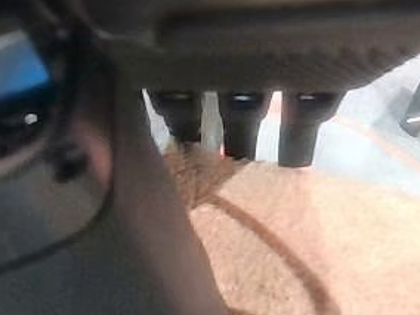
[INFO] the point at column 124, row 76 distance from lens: 70 mm
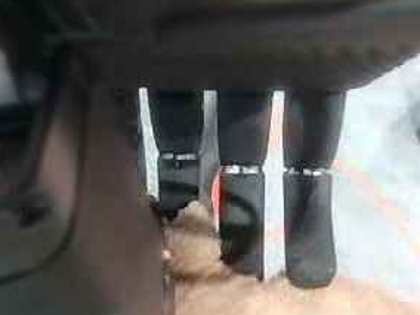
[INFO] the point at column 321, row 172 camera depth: 123 mm
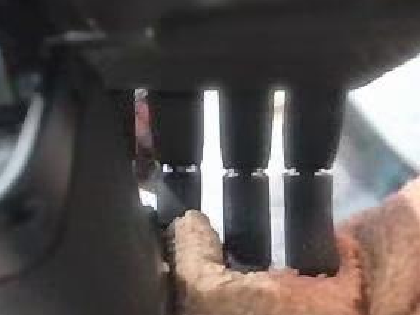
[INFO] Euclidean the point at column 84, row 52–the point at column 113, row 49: 5 mm
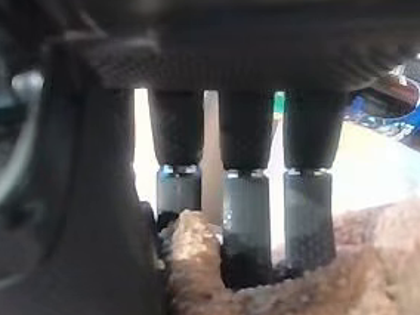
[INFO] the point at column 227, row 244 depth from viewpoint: 128 mm
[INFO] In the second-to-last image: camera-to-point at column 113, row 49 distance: 64 mm
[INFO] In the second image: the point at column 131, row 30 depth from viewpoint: 62 mm
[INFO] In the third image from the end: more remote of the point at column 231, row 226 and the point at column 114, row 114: The point at column 231, row 226
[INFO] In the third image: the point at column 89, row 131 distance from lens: 67 mm
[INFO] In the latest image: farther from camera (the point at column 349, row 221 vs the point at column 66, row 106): The point at column 349, row 221
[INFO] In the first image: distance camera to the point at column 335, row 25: 61 mm
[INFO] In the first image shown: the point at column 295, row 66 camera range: 73 mm
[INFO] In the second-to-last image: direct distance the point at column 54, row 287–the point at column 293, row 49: 49 mm
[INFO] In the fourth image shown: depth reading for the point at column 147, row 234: 89 mm
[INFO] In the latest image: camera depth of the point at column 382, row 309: 92 mm
